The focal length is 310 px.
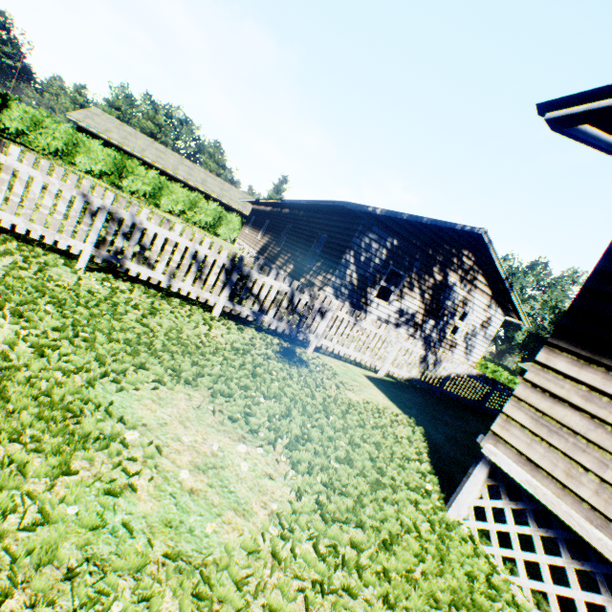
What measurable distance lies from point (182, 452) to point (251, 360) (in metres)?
2.51

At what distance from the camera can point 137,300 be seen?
5309 mm

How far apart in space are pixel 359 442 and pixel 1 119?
32894mm

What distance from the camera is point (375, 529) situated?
277cm

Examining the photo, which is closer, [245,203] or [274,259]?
[274,259]

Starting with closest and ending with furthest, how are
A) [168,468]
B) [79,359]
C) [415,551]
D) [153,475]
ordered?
[153,475], [168,468], [415,551], [79,359]

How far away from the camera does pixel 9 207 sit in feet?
15.8

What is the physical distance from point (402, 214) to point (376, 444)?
889 centimetres

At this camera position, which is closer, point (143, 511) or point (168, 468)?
point (143, 511)

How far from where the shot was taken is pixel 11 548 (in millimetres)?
1508

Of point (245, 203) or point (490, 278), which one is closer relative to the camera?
point (490, 278)

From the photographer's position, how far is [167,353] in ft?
12.9

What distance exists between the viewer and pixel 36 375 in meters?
2.55

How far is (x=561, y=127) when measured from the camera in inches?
122

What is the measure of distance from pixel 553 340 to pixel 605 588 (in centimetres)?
217

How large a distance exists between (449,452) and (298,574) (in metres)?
4.63

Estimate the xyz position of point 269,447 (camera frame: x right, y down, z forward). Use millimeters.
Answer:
(-383, 1466, 3180)

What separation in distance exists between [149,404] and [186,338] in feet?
5.76

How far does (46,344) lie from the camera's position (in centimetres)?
299

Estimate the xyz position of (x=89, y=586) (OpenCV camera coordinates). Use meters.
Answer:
(-1.07, 1.39, 1.52)

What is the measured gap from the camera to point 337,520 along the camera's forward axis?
2.75 metres

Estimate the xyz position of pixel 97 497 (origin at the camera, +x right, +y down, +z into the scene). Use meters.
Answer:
(-1.31, 1.21, 1.93)

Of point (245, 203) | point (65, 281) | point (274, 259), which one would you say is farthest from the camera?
point (245, 203)
